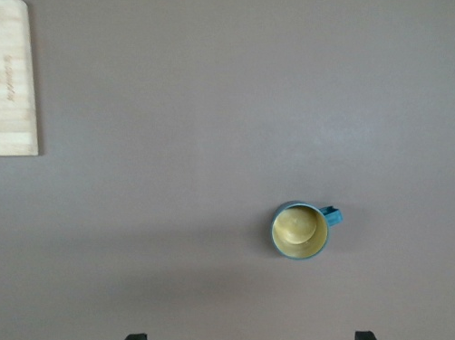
The distance separating the cup seen at 300,226 and the bamboo cutting board seen at 10,127 is roughly 498mm.
Measured across, the cup seen at 300,226 comes to 95mm.
Measured from the camera, the bamboo cutting board seen at 10,127 is 562mm away.
